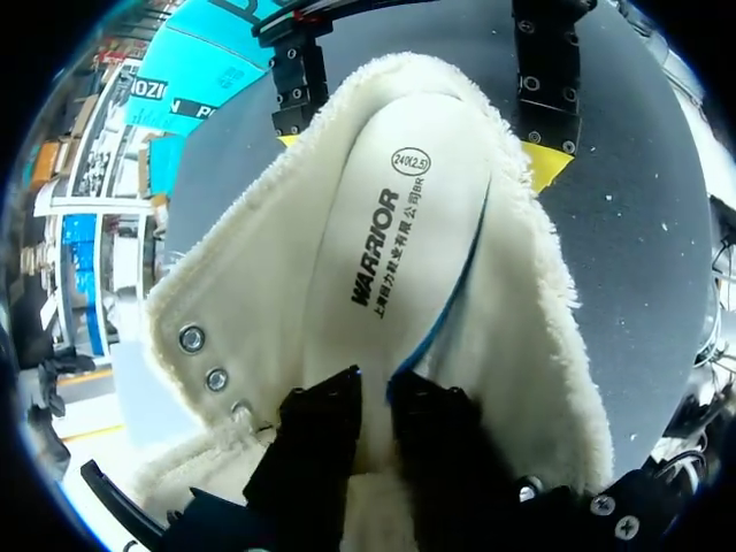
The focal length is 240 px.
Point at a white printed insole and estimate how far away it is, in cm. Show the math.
Pixel: (395, 253)
Edge pixels: (319, 253), (453, 296)
Apparent span = √((453 − 319)² + (296 − 253)²) = 141 px
True span ≈ 5.5 cm
Distance = focal length × true span ÷ apparent span = 240 × 5.5 ÷ 141 = 9.4 cm
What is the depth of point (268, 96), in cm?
17.6
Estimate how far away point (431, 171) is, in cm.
8.1
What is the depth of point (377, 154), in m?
0.085
